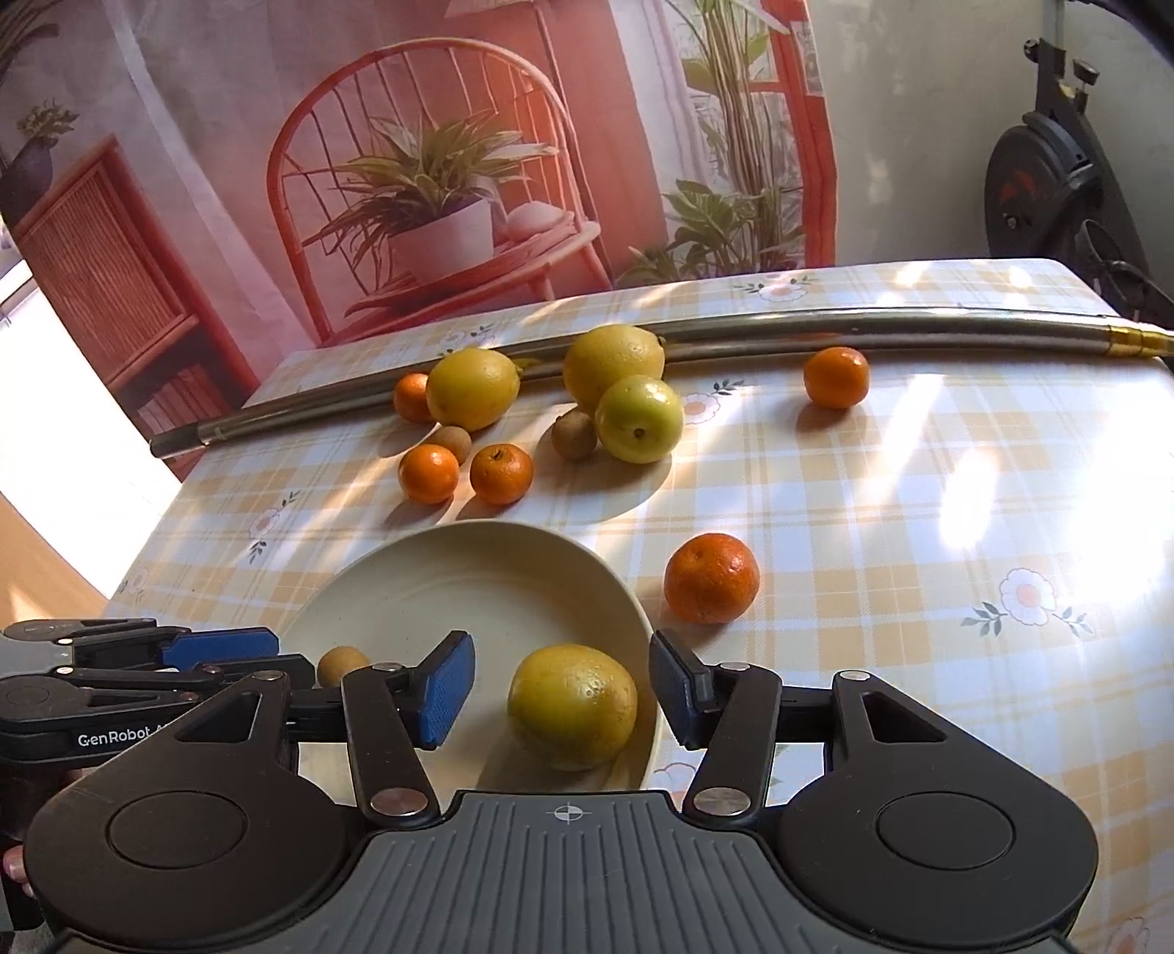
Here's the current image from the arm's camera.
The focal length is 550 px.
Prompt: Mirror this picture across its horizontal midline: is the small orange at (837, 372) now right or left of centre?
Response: Right.

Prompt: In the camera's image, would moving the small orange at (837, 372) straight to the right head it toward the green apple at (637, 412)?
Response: No.

